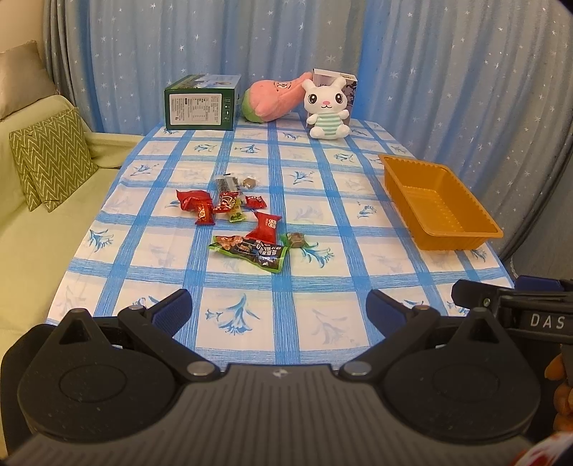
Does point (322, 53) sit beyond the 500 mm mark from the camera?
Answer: Yep
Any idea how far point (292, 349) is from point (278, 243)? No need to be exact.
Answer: Somewhere around 175 mm.
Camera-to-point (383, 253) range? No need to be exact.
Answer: Roughly 425 mm from the viewpoint.
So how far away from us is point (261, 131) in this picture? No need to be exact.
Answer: It's 754 mm away.
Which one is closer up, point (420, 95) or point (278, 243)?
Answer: Point (278, 243), I think.
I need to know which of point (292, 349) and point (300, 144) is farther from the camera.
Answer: That's point (300, 144).
